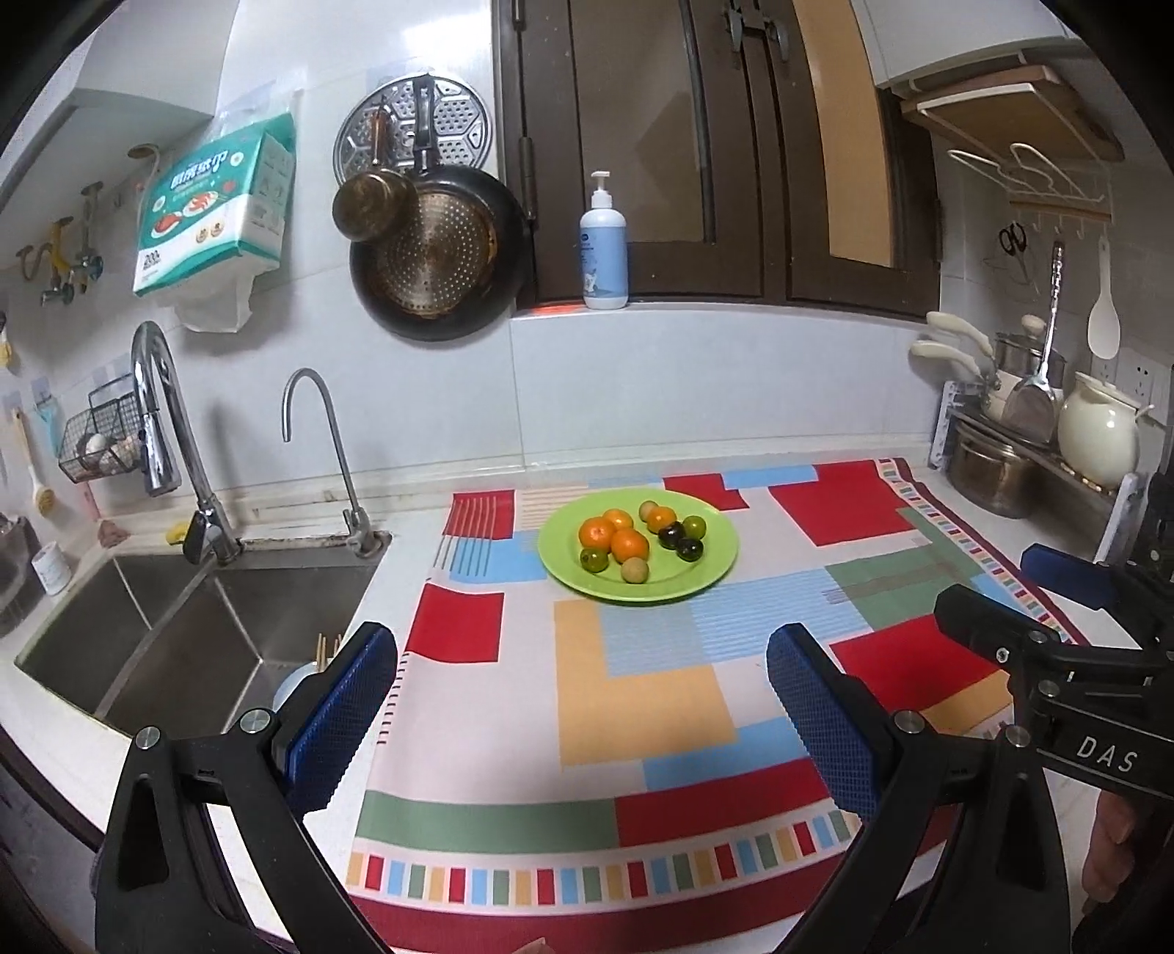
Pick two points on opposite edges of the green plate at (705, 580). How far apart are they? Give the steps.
True span ≈ 21.8 cm
Opposite edges: (537, 545), (739, 545)
Span in pixels = 739 - 537 = 202 px
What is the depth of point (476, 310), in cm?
49.0
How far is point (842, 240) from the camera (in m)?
0.549
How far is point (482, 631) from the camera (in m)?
0.395
